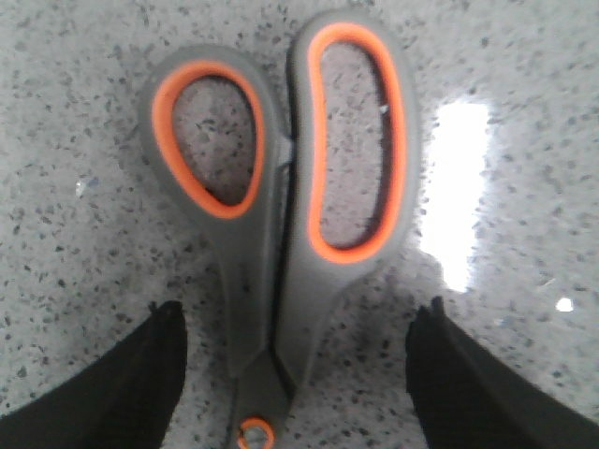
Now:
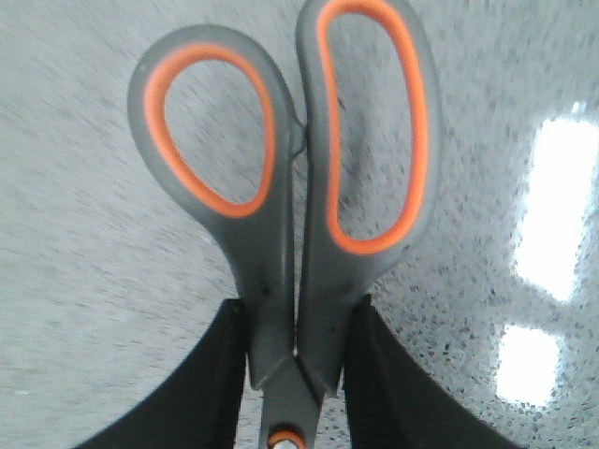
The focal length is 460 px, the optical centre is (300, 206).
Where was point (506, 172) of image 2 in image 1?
[457, 58]
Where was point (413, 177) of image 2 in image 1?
moved
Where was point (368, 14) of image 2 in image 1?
moved
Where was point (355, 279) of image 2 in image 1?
moved
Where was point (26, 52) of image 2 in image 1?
out of view
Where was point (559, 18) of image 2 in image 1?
out of view
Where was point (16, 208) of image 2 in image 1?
out of view
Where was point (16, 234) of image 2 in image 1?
out of view
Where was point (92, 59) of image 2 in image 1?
out of view
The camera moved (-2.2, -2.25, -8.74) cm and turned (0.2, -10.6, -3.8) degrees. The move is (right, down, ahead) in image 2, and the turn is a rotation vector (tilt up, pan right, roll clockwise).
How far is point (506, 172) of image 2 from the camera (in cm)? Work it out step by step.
Same point in image 1: (457, 58)
Lens distortion: small
With the camera's turn undone = (457, 58) rotated by (-0.2, 10.6, 3.8) degrees = (570, 61)
Parallax in y = 61 - 172 = -111 px
Pixels from centre = 61 - 206 = -145 px
Depth = (focal length · move down - pixels from centre · move ahead) / parallax = (460 · (-2.25) - (-145) · (-8.74)) / (-111) = (-1035 - 1267.3) / (-111) = -2302.3 / (-111) = 20.7 cm
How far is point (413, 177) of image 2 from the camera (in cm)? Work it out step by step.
Same point in image 1: it moved, so can't triangulate
Estimated depth ≈ 11.2 cm
